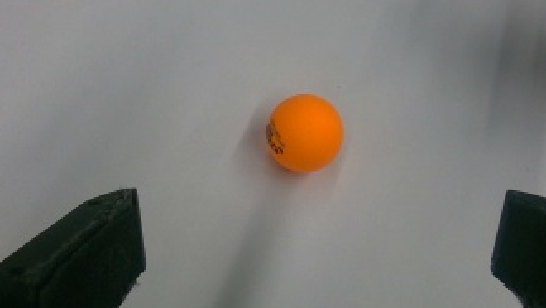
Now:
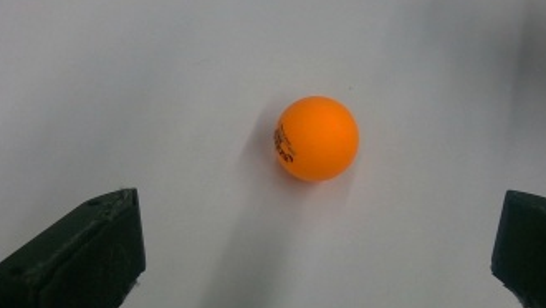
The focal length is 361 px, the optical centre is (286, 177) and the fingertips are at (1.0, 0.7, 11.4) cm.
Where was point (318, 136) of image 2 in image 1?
[307, 131]
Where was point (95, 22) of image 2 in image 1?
[100, 24]
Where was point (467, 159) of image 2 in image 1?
[449, 153]
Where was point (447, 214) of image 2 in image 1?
[430, 205]
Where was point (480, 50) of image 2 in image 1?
[463, 51]
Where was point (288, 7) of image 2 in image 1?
[281, 10]
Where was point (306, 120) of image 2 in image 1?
[296, 116]
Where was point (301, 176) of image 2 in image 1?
[291, 167]
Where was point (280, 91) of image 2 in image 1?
[272, 90]
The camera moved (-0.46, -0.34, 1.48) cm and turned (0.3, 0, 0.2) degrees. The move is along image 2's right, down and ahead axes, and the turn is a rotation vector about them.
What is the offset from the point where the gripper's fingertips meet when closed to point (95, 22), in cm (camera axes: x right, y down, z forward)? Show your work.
In image 1: (100, 24)
Lens distortion: small
Without the rotation = (100, 24) rotated by (-0.3, 0, -0.2) degrees = (100, 27)
Disparity in x = 100 - 95 = 5 px, too small to triangulate
Depth ≈ 20.4 cm
Right of the camera ≈ -10.9 cm
Down from the camera ≈ -8.9 cm
From the fingertips = (right, down, depth) - fingertips = (-10.9, -8.9, 20.4) - (1.0, 0.7, 11.4) = (-11.9, -9.6, 9.0) cm
Between the fingers? no
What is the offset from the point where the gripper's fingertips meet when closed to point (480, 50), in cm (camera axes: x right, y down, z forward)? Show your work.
In image 1: (463, 51)
Lens distortion: small
Without the rotation = (463, 51) rotated by (-0.3, 0, -0.2) degrees = (462, 53)
Disparity in x = 462 - 480 = -18 px
Pixels from centre = 462 - 286 = 176 px
Depth = (focal length × move right - pixels from centre × move ahead) / disparity = (361 × (-0.46) - 176 × 1.48) / (-18) = (-166.06 - 260.48) / (-18) = -426.54 / (-18) = 23.7 cm
Right of the camera ≈ 12.9 cm
Down from the camera ≈ -8.4 cm
From the fingertips = (right, down, depth) - fingertips = (12.9, -8.4, 23.7) - (1.0, 0.7, 11.4) = (11.9, -9.1, 12.3) cm
Between the fingers? no
